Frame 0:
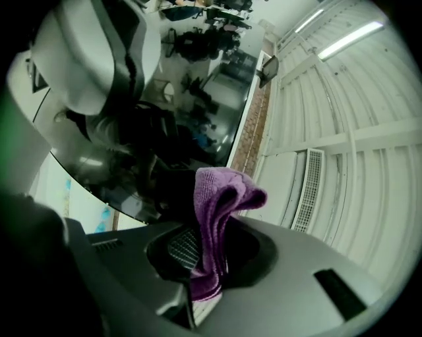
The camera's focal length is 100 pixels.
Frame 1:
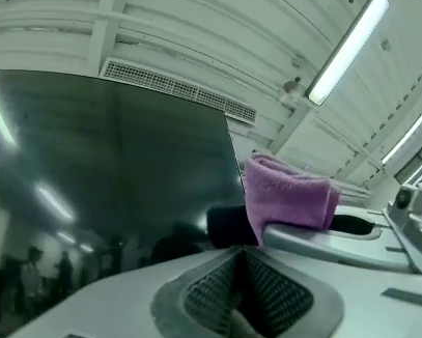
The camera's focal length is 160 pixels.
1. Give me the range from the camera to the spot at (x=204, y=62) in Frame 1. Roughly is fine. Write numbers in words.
Four feet.
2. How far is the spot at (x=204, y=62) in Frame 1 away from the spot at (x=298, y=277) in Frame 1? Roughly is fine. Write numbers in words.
Five feet.
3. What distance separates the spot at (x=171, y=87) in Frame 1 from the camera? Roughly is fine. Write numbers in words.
Four feet.
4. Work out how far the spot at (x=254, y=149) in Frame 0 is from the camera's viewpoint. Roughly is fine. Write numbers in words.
Five feet.
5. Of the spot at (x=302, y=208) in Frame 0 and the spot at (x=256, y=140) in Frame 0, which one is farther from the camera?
The spot at (x=256, y=140) in Frame 0.
